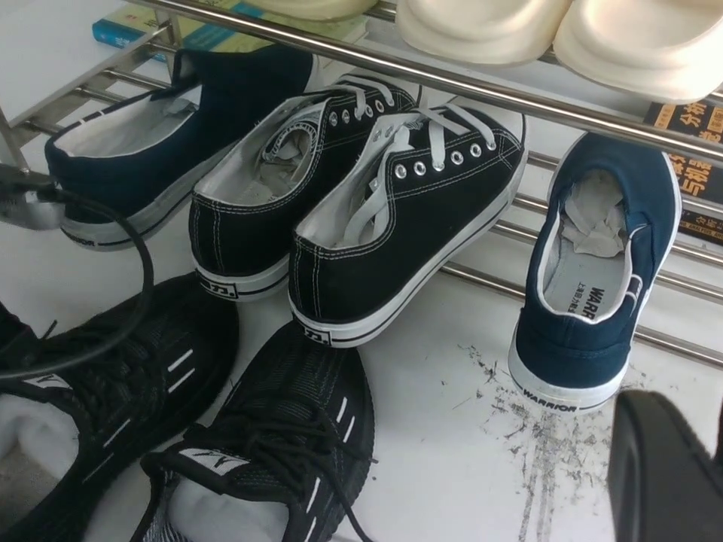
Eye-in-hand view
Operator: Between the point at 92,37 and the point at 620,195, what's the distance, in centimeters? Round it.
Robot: 73 cm
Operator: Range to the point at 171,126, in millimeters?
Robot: 508 mm
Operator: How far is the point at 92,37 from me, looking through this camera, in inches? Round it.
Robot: 36 in
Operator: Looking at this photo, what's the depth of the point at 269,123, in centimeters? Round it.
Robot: 49 cm
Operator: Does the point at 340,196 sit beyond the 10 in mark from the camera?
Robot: yes
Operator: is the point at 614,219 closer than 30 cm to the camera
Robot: no
